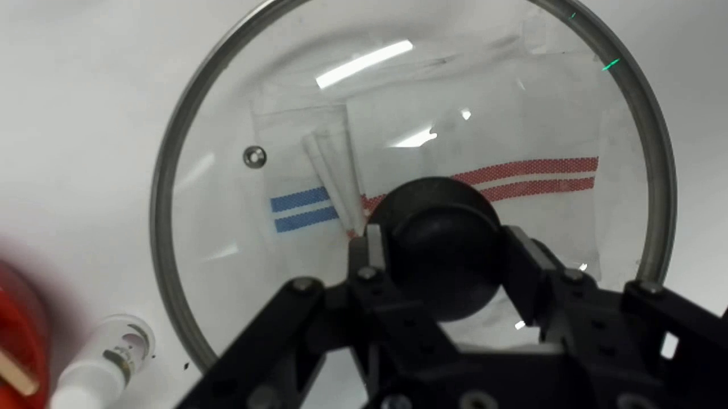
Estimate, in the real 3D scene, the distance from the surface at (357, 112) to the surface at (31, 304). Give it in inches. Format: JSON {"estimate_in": 10.1}
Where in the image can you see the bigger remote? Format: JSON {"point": null}
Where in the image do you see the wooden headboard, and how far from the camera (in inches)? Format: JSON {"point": null, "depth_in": null}
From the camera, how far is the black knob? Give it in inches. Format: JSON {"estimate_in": 6.1}
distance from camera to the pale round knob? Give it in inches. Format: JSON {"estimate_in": null}
